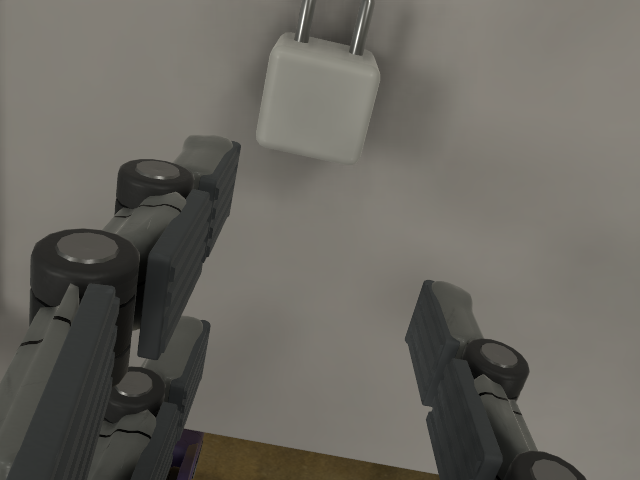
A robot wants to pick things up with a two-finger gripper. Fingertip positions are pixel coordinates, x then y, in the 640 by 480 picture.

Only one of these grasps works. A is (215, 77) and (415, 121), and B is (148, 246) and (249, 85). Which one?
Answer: A

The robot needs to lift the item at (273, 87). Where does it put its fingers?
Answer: [[239, 72], [397, 105]]

